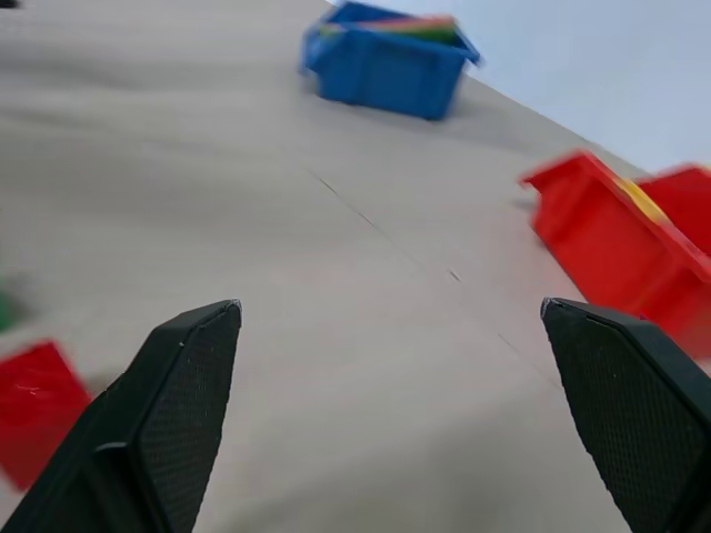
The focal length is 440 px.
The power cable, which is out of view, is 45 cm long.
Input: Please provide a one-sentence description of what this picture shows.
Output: Two black gripper fingers extend over a pale surface on which there are a blue bin and a red bin, each with something inside, and a red block-like object at the lower left.
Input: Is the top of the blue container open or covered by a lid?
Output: The top of the blue container is open.
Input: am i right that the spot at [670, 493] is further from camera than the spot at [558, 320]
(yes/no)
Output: No
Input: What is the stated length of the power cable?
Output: The stated length of the power cable is 45 cm.
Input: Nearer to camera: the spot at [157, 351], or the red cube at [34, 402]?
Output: The spot at [157, 351]
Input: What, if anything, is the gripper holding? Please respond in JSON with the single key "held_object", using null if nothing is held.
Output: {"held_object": null}
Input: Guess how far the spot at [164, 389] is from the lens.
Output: 6.2 cm
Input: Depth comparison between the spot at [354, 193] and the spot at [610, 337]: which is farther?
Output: The spot at [354, 193]
